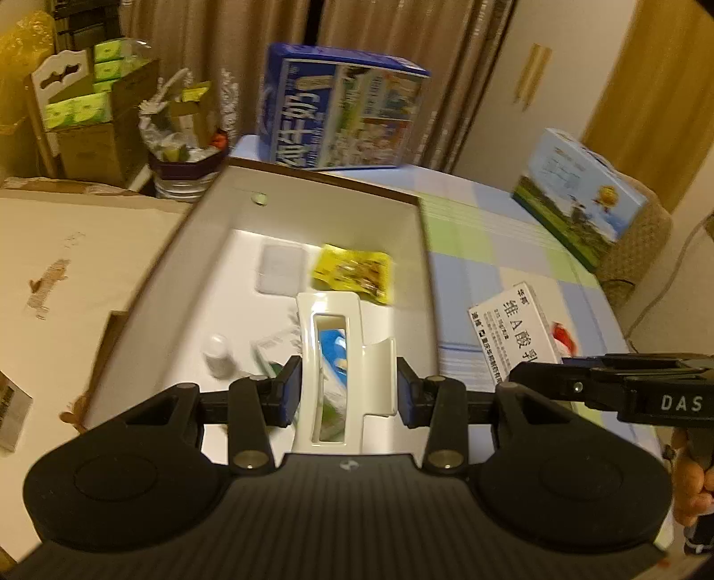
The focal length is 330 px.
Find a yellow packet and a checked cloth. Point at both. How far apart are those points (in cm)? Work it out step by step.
Yellow packet: pixel (353, 272), depth ≈ 42.4 cm
Checked cloth: pixel (490, 241), depth ≈ 57.1 cm
Difference in the image plane ≈ 26.3 cm
Depth difference = 57.1 - 42.4 = 14.7 cm
Distance = √(difference in the image plane² + depth difference²) = √(26.3² + 14.7²) = 30.1 cm
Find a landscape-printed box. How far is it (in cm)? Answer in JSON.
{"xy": [579, 196], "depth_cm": 56.3}
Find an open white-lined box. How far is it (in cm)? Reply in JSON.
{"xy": [339, 210], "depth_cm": 41.3}
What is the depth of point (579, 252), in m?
0.60
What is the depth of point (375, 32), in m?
1.12
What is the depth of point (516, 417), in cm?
7.0
